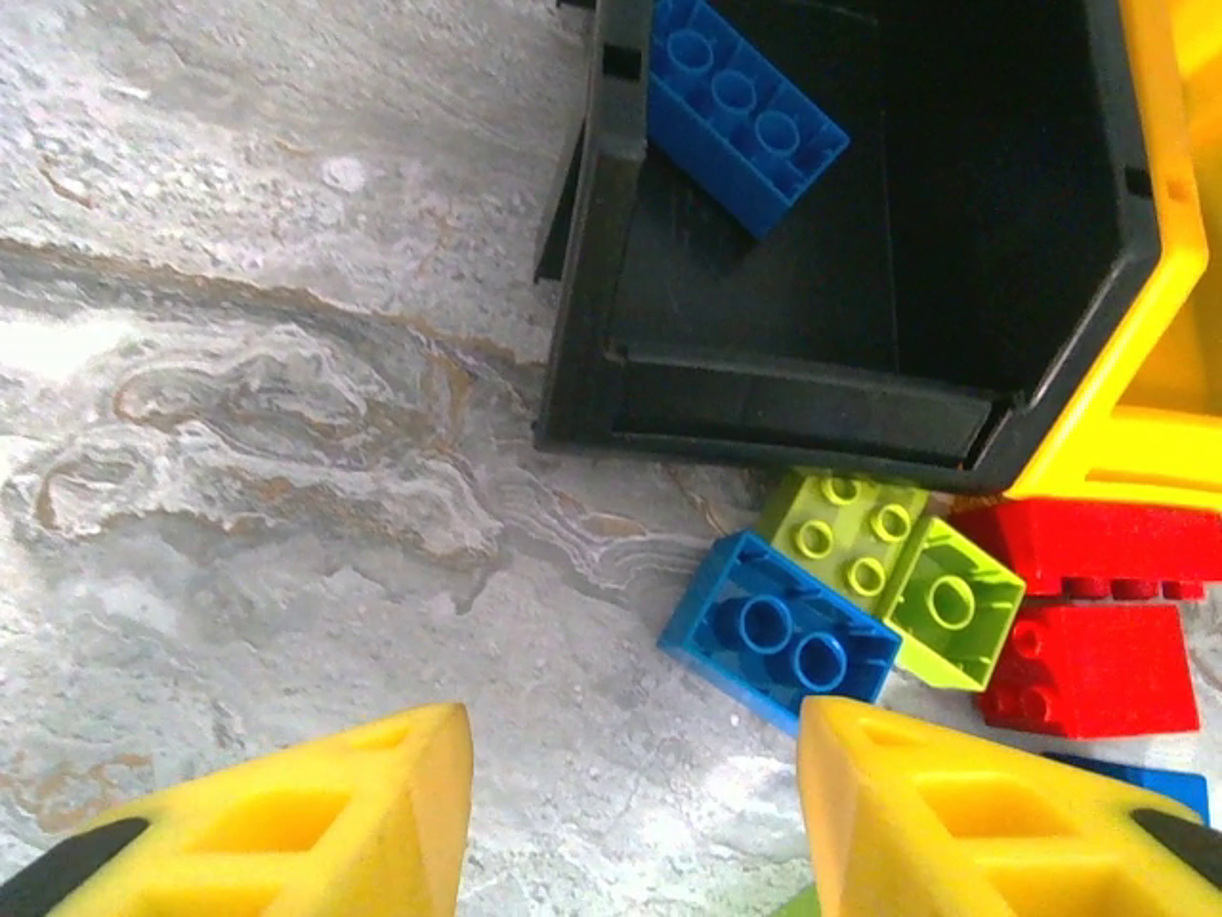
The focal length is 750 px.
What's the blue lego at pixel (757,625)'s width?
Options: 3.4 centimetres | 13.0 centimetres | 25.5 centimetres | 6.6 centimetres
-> 3.4 centimetres
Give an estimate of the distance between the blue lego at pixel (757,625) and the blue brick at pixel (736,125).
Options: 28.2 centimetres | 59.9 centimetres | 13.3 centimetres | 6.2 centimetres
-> 13.3 centimetres
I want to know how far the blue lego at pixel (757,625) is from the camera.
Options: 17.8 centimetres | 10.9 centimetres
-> 17.8 centimetres
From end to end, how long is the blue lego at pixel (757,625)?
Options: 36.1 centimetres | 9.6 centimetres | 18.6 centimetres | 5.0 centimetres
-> 5.0 centimetres
